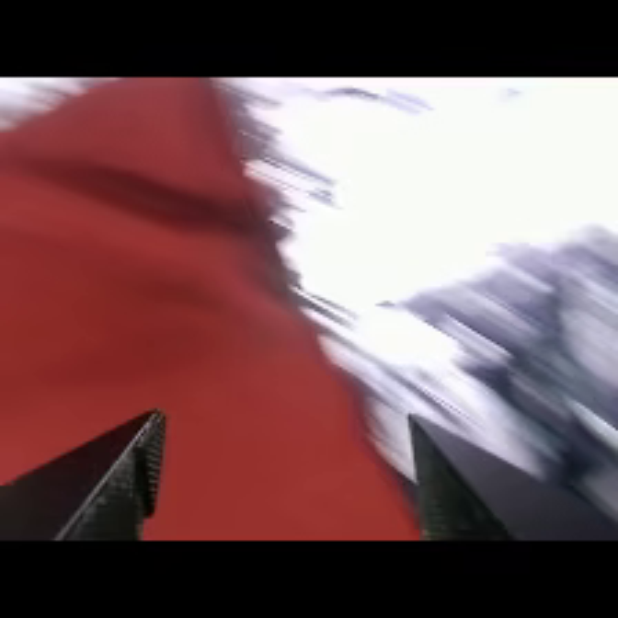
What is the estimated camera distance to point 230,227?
31.2cm

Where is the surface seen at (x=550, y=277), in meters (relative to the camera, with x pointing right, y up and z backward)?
(0.119, 0.028, -0.268)

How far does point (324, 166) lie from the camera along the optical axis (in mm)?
281

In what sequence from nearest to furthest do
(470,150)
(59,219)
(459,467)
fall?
(459,467) < (470,150) < (59,219)

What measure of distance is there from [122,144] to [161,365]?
0.395 ft

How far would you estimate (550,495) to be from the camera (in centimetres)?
11.6

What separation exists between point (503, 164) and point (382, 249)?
0.205 feet

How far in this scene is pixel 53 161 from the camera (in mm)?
328

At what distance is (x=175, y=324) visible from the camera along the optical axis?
347 mm

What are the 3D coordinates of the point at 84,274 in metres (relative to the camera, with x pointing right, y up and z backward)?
(-0.102, 0.038, -0.349)

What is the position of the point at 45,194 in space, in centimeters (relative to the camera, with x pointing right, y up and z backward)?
(-11.8, 7.9, -33.5)

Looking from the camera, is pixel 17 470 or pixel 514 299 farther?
pixel 17 470

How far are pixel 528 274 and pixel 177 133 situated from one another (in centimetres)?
17.1

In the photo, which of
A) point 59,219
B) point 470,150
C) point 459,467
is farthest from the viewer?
point 59,219

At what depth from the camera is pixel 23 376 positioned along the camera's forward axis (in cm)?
36.5

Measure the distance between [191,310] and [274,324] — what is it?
0.153 feet

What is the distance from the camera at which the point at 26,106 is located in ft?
1.054

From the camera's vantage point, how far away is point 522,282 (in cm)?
27.3

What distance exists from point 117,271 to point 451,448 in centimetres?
24.6

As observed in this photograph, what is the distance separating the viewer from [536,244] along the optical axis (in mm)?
264

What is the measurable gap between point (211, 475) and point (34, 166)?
0.200 metres

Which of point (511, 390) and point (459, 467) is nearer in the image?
point (459, 467)

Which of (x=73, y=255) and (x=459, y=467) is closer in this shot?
(x=459, y=467)
